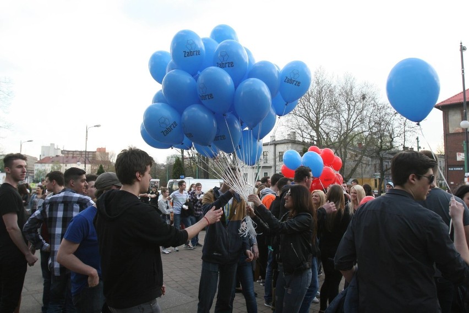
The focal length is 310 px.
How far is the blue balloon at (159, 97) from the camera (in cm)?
522.3
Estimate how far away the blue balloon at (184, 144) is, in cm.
536.3
